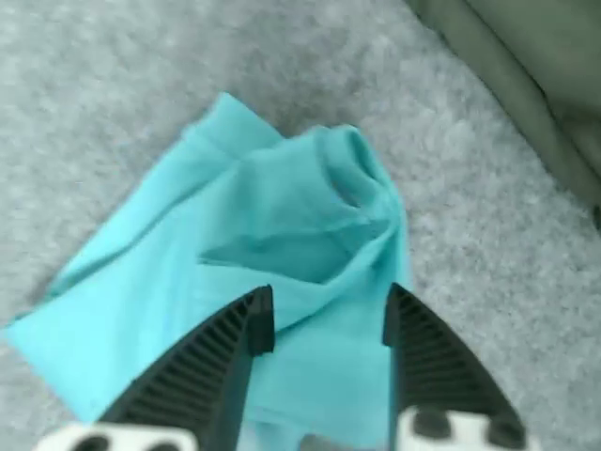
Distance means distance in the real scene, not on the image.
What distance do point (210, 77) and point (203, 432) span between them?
0.555ft

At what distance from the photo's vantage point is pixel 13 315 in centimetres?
21.3

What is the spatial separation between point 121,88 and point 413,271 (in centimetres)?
16.7

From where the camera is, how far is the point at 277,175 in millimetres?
155

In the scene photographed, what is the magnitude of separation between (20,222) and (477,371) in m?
0.217

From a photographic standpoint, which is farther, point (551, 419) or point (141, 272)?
point (551, 419)

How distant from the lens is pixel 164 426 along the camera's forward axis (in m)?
0.079

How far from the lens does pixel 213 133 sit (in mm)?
184

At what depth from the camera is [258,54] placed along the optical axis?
0.204 meters

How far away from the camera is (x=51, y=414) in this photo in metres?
0.214

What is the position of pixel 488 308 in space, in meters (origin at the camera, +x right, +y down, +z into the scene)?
(0.090, 0.039, 0.202)

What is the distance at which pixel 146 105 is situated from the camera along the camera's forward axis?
8.15 inches

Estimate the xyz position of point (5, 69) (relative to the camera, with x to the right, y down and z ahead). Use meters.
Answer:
(-0.146, -0.078, 0.210)

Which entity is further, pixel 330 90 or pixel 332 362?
pixel 330 90

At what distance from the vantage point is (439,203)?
0.202m

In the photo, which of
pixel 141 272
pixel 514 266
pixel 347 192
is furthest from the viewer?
pixel 514 266

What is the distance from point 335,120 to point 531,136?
0.289 feet

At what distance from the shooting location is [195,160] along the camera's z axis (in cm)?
18.6

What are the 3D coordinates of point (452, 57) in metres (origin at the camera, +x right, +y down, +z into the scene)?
(0.072, -0.079, 0.199)

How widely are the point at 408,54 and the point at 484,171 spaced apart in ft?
0.216

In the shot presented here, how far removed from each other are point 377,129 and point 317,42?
0.163 ft

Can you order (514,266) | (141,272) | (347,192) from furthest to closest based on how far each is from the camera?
1. (514,266)
2. (141,272)
3. (347,192)
